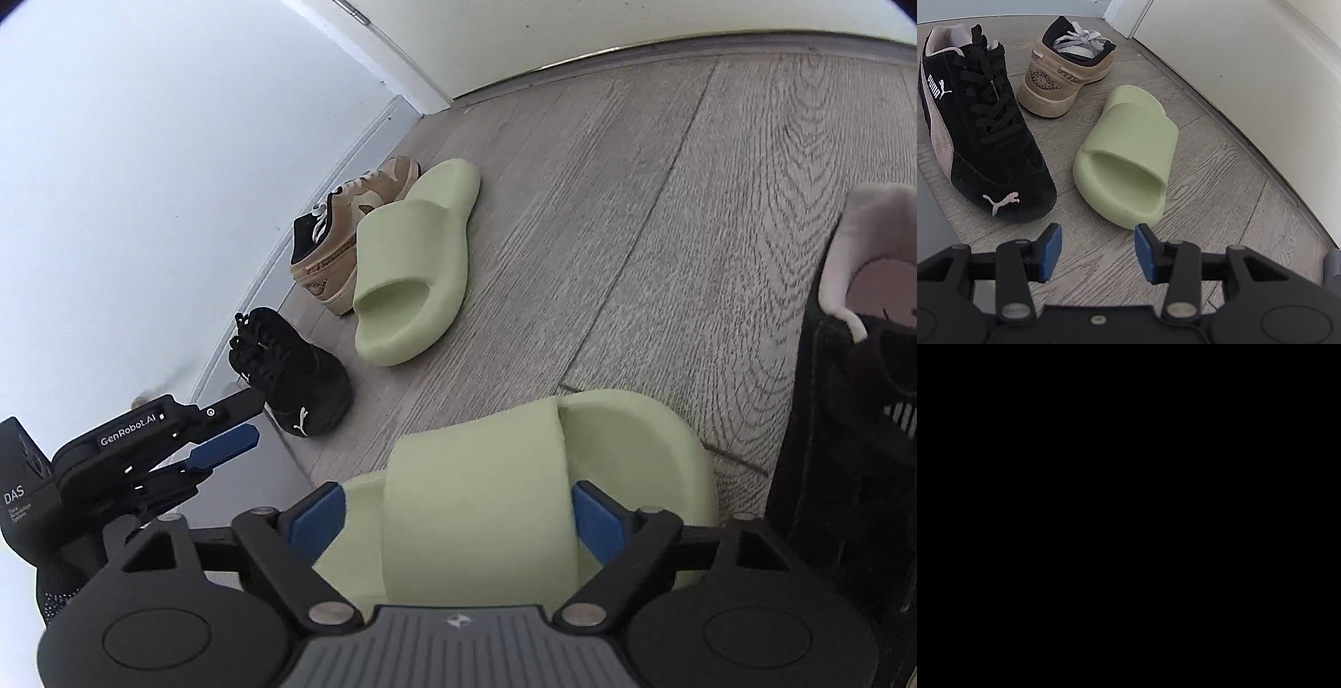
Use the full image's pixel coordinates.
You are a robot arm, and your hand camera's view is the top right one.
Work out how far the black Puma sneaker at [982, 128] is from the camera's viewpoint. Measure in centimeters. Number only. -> 20
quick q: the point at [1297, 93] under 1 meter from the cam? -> yep
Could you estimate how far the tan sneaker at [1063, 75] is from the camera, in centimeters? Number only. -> 29
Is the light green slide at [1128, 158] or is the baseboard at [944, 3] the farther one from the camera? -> baseboard
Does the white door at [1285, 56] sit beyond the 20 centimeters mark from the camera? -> yep
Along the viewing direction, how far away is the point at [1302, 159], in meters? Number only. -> 0.50
